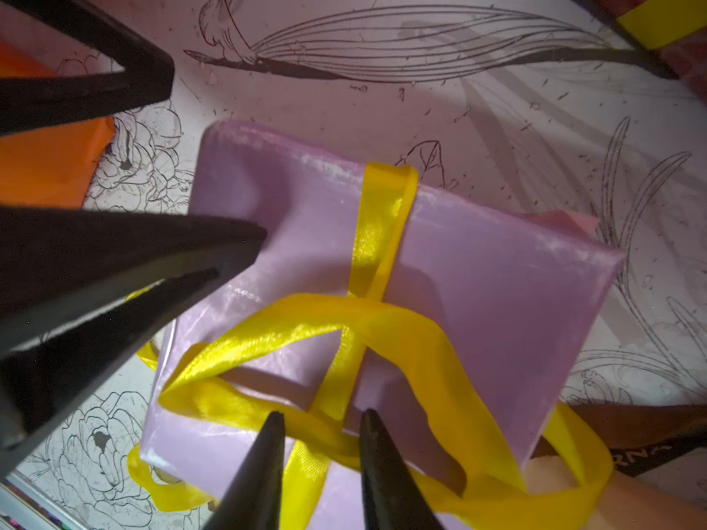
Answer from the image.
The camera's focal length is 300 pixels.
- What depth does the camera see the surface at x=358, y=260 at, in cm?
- 9.6 cm
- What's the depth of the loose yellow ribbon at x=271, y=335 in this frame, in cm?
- 8.6 cm
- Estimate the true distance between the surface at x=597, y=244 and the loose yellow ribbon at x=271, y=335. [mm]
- 97 mm
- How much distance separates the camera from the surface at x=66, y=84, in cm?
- 9.1 cm
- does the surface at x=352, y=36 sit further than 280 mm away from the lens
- No
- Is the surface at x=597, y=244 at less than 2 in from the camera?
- No
